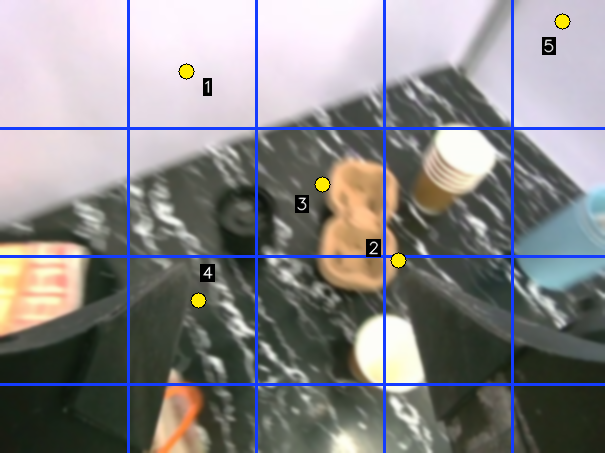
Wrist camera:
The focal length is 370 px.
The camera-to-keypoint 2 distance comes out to 60.6 cm.
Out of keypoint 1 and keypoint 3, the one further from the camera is keypoint 3.
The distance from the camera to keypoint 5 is 68.8 cm.
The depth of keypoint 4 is 53.8 cm.
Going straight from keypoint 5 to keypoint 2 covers 56.1 cm.
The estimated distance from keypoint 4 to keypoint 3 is 29.1 cm.
